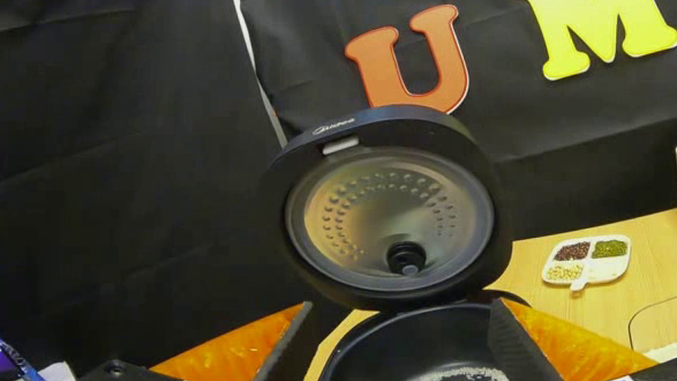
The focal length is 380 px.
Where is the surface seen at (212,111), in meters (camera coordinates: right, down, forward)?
(-0.351, -0.231, 0.948)

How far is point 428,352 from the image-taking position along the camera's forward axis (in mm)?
367

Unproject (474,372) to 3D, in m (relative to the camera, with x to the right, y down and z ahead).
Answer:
(0.132, 0.228, 0.334)

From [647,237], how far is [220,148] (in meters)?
1.00

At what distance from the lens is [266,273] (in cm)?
103.4

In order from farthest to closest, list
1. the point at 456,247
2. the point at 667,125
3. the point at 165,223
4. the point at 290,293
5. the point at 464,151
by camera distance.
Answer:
the point at 290,293, the point at 165,223, the point at 667,125, the point at 456,247, the point at 464,151

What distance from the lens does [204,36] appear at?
0.92 m

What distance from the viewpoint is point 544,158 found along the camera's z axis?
2.258 feet

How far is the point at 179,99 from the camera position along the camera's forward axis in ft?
2.89

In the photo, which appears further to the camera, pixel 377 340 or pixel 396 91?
pixel 396 91

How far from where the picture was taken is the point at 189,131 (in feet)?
2.97

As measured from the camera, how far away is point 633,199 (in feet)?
1.97

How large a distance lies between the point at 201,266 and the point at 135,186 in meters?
0.28

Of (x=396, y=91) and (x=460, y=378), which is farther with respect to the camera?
(x=396, y=91)

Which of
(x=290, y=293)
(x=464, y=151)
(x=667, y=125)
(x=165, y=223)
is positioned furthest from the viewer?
(x=290, y=293)

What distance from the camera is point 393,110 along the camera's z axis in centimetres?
25.7

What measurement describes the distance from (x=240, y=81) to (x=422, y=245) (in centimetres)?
86.1

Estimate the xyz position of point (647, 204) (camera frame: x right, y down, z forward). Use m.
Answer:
(0.649, 0.060, 0.585)

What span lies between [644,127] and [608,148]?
9.6 centimetres

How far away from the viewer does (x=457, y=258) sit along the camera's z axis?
33.7 cm

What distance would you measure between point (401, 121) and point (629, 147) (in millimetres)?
636

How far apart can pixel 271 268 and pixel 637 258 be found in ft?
2.97
